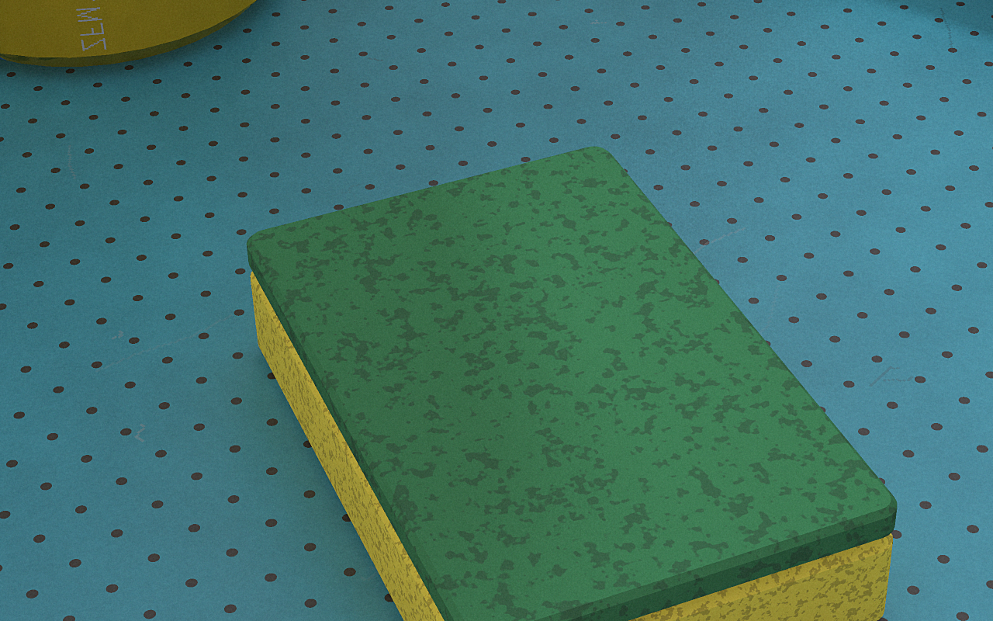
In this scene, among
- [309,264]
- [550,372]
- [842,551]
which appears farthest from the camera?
[309,264]

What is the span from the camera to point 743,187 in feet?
1.405

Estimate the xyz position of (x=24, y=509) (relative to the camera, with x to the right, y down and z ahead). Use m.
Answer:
(-0.078, 0.033, 0.361)

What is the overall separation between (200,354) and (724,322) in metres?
0.097

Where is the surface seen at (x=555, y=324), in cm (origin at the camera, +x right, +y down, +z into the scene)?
(1.0, 0.2, 35.6)

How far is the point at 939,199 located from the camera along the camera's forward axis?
1.390ft

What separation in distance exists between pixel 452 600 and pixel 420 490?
0.076 ft

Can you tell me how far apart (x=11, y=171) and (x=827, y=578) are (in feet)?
0.649

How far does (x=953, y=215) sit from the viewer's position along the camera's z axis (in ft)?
1.376

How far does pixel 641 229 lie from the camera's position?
0.376m

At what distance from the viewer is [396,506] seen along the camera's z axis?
324mm

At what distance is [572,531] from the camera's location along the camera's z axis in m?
0.318

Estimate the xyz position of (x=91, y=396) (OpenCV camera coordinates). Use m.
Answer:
(-0.071, 0.015, 0.383)

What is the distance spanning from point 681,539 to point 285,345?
0.085 meters

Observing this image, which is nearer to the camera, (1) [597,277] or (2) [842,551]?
(2) [842,551]

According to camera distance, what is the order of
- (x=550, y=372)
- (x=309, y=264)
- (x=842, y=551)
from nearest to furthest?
(x=842, y=551) → (x=550, y=372) → (x=309, y=264)

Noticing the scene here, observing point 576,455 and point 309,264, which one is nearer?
point 576,455

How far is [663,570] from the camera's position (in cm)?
31.1

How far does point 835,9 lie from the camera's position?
0.481 metres

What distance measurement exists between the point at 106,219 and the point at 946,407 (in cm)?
16.4

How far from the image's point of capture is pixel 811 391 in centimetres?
38.0

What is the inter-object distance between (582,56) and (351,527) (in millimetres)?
149
